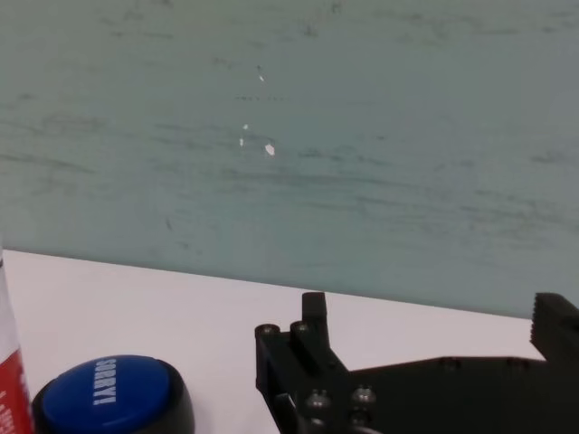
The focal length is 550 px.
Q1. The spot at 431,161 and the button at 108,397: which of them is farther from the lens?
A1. The spot at 431,161

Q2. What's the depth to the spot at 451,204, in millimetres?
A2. Approximately 428 millimetres

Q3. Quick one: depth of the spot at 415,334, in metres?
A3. Approximately 0.413 metres

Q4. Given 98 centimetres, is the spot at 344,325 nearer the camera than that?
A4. Yes

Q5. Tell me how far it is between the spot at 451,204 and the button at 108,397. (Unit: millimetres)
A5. Approximately 282 millimetres

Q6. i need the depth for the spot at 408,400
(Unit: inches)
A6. Approximately 4.3 inches

